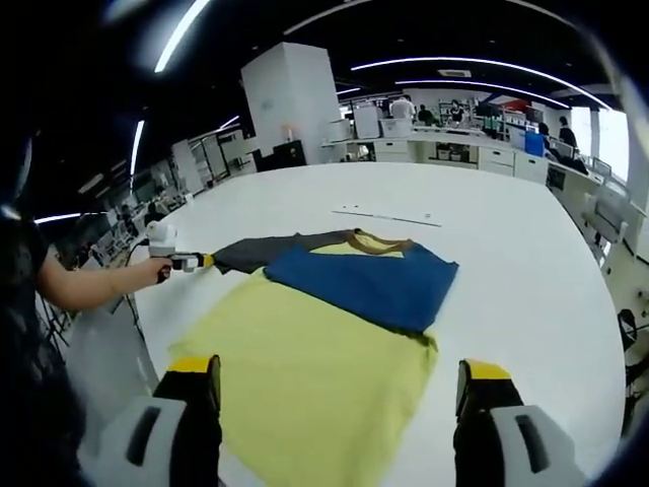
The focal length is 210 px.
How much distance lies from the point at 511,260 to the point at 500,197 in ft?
1.13

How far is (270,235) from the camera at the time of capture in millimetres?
537

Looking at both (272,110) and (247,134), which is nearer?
(272,110)

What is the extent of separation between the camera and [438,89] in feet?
13.07

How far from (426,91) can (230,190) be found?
6.11 meters

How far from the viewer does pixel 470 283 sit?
11.18 inches

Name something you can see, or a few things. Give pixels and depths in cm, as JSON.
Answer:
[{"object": "thin flat white strip", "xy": [385, 215], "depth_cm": 50.9}, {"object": "grey sleeve", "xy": [248, 251], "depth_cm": 47.5}, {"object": "white table", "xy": [507, 264], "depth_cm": 29.2}, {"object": "blue panel", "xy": [365, 284], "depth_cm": 32.3}, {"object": "white pillar", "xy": [294, 101], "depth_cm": 213.2}]

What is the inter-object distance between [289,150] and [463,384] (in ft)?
9.25

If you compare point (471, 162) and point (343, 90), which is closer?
point (471, 162)

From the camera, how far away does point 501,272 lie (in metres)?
0.28

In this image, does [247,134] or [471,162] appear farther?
[471,162]

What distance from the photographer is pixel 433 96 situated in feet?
13.68

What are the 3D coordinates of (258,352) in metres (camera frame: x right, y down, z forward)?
(-0.104, 0.125, 0.258)

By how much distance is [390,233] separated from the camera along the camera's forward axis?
0.44 meters

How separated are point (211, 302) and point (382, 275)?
0.32 metres

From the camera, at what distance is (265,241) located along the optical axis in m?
0.50

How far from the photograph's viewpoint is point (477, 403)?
5.5 centimetres

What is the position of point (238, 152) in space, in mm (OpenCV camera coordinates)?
(-2642, -2962, 4946)
